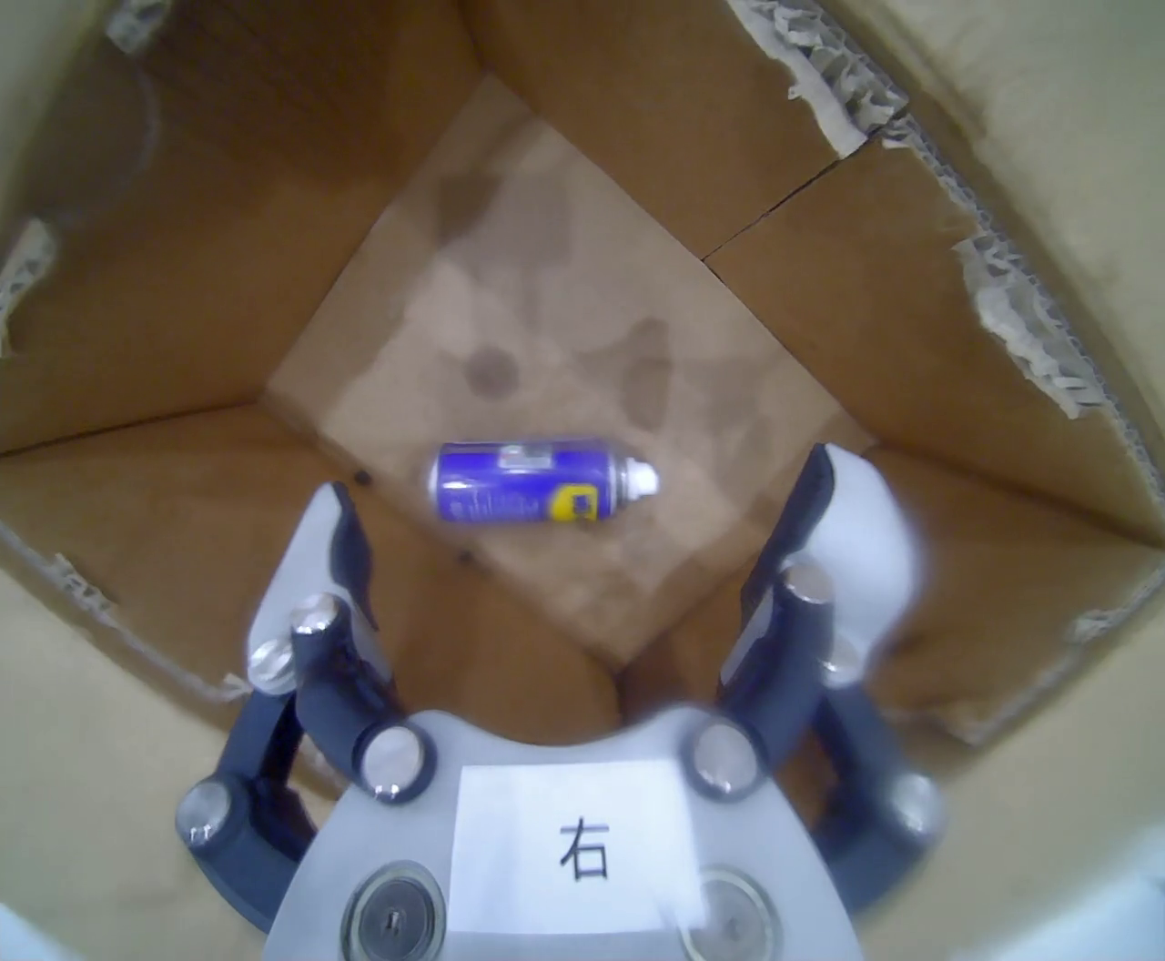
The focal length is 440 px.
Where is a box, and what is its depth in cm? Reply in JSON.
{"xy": [180, 271], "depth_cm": 14.7}
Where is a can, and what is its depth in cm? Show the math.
Location: (536, 482)
Edges: (428, 486), (658, 478)
Size in pixels = √((658 − 428)² + (486 − 478)²) = 230 px
Physical size ≈ 12.1 cm
Distance = focal length × physical size ÷ size in pixels = 440 × 12.1 ÷ 230 = 23.1 cm
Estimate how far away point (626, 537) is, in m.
0.271
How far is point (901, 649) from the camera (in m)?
0.165
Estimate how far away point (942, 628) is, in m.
0.158
